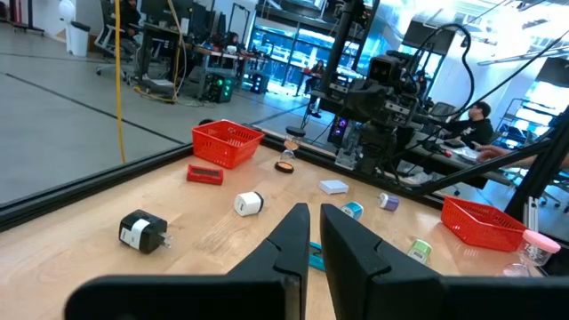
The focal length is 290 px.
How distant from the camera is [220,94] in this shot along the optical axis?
4.466 meters

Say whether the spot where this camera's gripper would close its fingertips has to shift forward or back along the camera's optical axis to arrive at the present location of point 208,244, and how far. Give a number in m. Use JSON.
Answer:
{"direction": "forward", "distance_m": 0.248}

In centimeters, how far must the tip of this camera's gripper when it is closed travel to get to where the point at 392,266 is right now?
4.9

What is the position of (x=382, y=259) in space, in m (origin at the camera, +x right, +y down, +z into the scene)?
(0.022, 0.022, 0.065)

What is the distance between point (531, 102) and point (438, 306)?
490.5cm

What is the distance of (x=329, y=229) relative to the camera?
0.292 feet

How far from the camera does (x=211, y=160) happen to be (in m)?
0.588

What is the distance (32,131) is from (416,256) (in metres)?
2.922

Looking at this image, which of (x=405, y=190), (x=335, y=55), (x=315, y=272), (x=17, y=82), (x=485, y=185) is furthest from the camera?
(x=17, y=82)

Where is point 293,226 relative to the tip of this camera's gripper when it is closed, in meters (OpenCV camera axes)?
(-0.008, -0.001, -0.025)

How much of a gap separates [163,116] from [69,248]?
135.35 inches

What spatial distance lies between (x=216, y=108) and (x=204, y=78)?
456mm

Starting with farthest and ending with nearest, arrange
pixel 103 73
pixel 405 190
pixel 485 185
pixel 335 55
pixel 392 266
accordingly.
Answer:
pixel 103 73 → pixel 335 55 → pixel 485 185 → pixel 405 190 → pixel 392 266

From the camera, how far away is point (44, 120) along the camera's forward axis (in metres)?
2.520

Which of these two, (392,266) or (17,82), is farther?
(17,82)

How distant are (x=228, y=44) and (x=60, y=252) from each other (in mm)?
4463

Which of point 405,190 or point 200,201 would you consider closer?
point 200,201

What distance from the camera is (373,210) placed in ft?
1.961

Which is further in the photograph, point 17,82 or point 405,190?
point 17,82

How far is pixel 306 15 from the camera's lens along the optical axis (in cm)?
427.6

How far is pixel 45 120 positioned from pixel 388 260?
10.846ft

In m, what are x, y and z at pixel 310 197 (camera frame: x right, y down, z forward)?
(0.047, 0.067, 0.567)

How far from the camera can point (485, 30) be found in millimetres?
3769

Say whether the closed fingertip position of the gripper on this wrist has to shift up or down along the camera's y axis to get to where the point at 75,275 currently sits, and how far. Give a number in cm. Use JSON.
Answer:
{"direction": "down", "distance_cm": 8.4}

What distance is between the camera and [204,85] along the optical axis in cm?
430.6

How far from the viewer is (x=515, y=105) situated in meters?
3.857

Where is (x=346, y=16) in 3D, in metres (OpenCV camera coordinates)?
(0.243, -0.602, 1.173)
